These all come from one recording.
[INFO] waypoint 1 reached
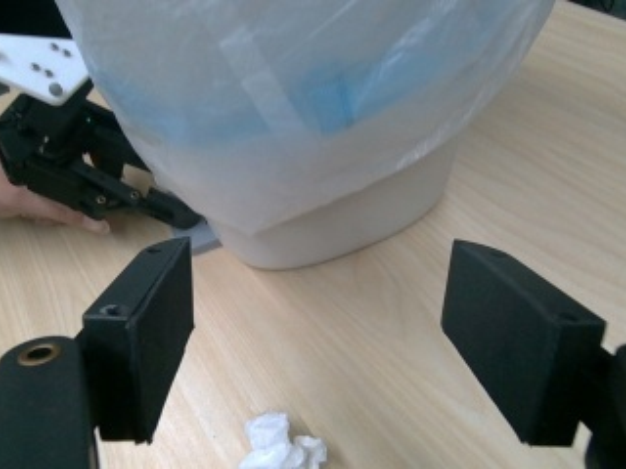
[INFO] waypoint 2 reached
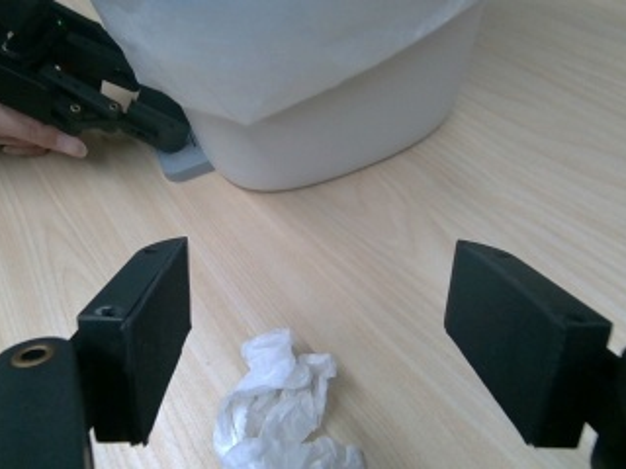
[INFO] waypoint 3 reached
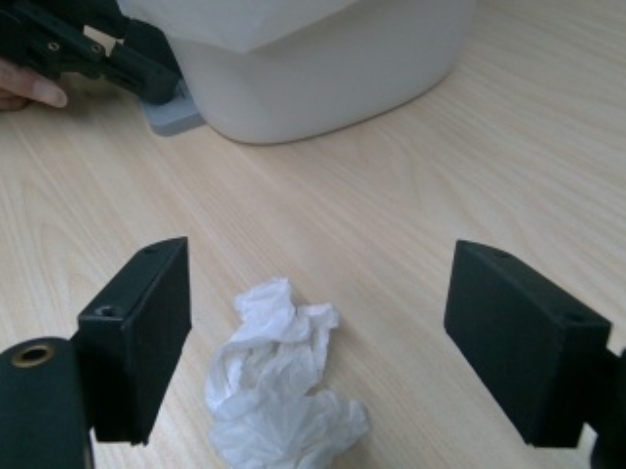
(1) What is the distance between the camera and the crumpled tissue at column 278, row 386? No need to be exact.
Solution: 16 cm
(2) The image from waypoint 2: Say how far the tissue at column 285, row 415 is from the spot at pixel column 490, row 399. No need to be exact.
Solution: 9 cm
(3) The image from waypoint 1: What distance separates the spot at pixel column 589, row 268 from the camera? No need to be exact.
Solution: 28 cm
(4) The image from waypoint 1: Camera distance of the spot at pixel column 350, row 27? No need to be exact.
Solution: 14 cm
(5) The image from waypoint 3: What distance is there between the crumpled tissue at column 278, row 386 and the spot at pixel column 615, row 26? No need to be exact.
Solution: 32 cm
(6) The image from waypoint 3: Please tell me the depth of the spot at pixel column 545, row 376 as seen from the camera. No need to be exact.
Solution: 7 cm
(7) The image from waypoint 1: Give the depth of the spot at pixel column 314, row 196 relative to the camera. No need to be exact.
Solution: 20 cm
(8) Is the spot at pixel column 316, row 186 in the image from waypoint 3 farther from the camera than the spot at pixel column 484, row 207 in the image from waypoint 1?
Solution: No
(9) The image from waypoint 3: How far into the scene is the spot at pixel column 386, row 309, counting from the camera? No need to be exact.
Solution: 20 cm
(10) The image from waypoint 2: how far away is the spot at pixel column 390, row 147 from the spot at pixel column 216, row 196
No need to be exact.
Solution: 11 cm
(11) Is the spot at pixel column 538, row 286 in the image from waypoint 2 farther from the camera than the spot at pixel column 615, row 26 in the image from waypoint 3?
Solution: No
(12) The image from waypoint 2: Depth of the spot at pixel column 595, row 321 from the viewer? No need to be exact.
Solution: 7 cm
